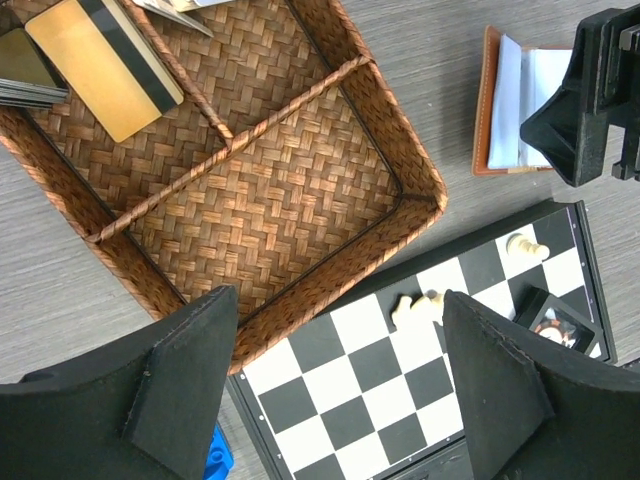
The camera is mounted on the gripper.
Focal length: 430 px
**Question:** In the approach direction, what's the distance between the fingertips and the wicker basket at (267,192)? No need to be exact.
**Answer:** 16 cm

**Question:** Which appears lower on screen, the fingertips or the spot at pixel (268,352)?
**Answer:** the spot at pixel (268,352)

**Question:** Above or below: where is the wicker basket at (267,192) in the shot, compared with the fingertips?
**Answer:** above

